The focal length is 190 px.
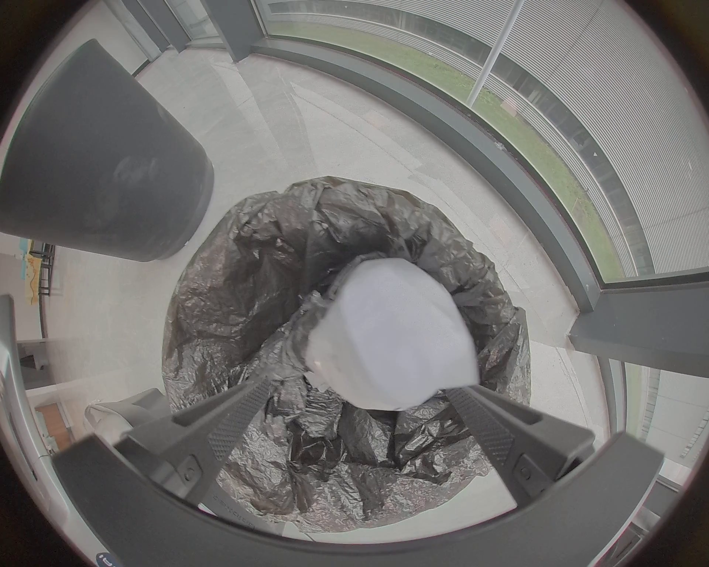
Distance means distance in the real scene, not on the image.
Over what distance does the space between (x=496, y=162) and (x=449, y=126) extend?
0.121 m

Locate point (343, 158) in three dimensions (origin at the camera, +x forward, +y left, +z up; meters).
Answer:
(0.344, 0.019, 0.253)

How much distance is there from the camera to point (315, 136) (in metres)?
0.351

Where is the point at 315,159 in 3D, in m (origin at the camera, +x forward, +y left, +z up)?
(0.347, 0.077, 0.256)

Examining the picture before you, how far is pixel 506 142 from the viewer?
277mm

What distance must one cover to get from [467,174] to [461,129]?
0.097 metres

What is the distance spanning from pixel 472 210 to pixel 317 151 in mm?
336

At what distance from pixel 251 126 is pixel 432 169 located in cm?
45.0

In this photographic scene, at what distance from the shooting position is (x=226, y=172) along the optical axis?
35.7 cm

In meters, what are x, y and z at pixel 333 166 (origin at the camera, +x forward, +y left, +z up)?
(0.344, 0.039, 0.235)

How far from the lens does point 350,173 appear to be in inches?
13.46

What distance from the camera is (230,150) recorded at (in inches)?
14.23

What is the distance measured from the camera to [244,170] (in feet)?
1.165

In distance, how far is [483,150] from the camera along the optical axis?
11.35 inches

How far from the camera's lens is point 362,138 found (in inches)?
13.59

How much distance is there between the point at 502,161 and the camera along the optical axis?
11.21 inches

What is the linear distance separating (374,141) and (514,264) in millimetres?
382

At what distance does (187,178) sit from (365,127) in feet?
1.239
